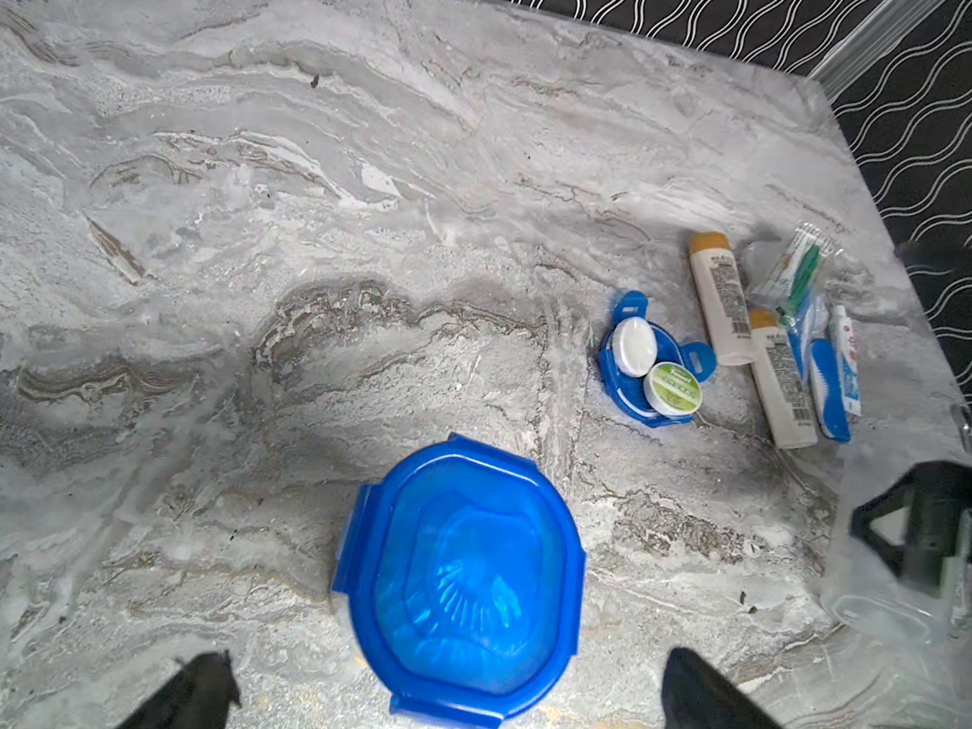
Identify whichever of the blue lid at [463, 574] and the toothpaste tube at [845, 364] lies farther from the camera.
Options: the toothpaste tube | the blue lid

the toothpaste tube

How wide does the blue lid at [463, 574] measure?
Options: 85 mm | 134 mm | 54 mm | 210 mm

85 mm

